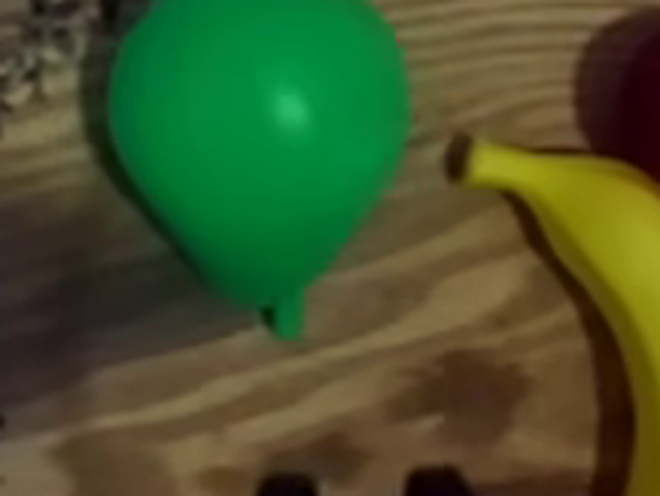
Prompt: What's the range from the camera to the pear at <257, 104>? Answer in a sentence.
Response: The photo places the pear at <257, 104> at a depth of 25.9 cm.

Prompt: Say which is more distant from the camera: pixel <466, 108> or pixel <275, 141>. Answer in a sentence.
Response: Comparing pixel <275, 141> and pixel <466, 108>, the more distant object is pixel <466, 108>.

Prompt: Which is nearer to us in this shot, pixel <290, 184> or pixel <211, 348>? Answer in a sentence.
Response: Of pixel <290, 184> and pixel <211, 348>, the lower depth value goes to pixel <290, 184>.

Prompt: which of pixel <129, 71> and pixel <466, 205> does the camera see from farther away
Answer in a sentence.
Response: Of the two, pixel <129, 71> and pixel <466, 205>, the farther is pixel <466, 205>.

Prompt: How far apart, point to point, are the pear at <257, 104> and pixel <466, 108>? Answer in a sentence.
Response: The estimated distance from pixel <466, 108> to the pear at <257, 104> is 8.3 cm.

